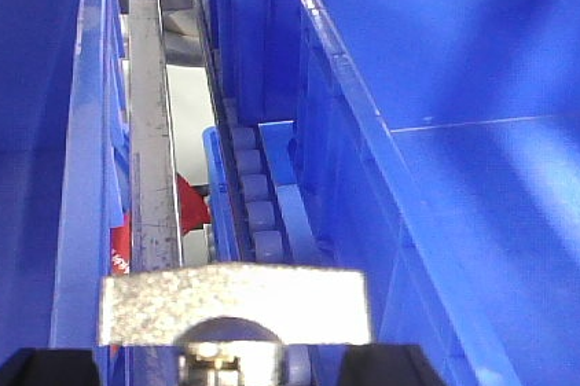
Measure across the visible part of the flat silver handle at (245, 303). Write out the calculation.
Real size ≈ 4.6 cm
Endpoints: (100, 304), (365, 303)
Size in the image = sqrt((365 - 100)^2 + (304 - 303)^2) = 265 px
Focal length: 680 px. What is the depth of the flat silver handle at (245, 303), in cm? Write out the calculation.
Distance = focal length * real size / size in the image = 680 * 4.6 / 265 = 11.8 cm
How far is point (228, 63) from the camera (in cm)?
62.0
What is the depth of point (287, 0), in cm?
56.0
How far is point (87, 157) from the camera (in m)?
0.322
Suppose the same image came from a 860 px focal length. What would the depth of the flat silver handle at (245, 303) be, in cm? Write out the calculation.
Distance = focal length * real size / size in the image = 860 * 4.6 / 265 = 14.9 cm
